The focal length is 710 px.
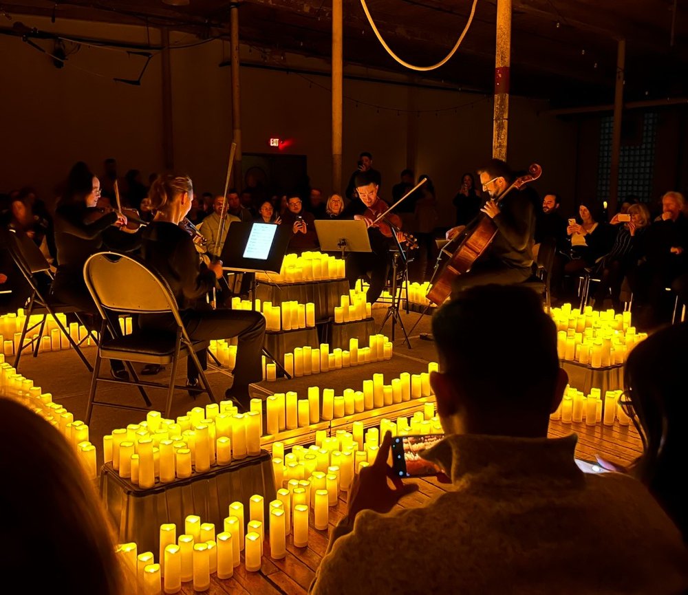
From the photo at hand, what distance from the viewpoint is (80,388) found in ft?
14.4

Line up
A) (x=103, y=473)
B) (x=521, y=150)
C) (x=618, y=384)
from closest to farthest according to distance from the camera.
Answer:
1. (x=103, y=473)
2. (x=618, y=384)
3. (x=521, y=150)

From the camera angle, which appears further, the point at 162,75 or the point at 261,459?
the point at 162,75

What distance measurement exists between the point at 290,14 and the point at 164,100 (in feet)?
8.03

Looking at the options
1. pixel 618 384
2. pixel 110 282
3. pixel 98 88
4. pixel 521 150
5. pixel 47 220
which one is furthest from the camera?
pixel 521 150

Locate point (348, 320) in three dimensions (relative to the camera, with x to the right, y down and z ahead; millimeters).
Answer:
(33, 175, 5281)

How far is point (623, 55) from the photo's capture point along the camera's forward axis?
1080cm

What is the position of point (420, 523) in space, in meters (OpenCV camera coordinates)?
(0.11, 0.33, 1.04)

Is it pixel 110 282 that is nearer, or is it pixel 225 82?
pixel 110 282

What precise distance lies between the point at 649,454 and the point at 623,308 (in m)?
7.14

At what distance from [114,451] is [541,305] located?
6.45ft

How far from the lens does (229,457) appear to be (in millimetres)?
2730

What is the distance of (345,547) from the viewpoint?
1045 millimetres

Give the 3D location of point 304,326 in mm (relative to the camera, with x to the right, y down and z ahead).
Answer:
(-277, 202, 4949)

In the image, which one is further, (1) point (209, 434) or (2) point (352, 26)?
(2) point (352, 26)

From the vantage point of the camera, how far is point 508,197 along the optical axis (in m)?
4.77

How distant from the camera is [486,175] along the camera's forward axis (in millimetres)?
4922

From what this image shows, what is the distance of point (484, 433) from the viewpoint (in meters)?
1.19

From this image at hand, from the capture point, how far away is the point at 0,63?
31.9 ft

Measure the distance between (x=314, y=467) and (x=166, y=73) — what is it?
31.7 ft

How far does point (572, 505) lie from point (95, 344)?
5.04 m

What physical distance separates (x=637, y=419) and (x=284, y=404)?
2.11m

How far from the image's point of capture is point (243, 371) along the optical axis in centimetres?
385
